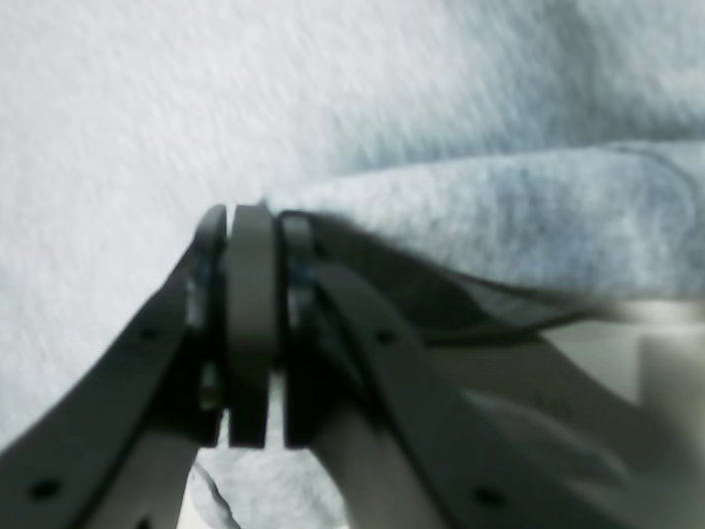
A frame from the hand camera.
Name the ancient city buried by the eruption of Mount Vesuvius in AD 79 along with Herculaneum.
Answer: Pompeii
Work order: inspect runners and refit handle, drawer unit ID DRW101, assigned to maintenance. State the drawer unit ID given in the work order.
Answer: The drawer unit ID is DRW101.
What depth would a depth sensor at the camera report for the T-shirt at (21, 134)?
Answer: 0.262m
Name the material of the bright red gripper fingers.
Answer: The gripper fingers are black, not red.
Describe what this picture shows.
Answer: A close-up view shows a dark two-fingered gripper at a fold of pale grey-blue fabric.
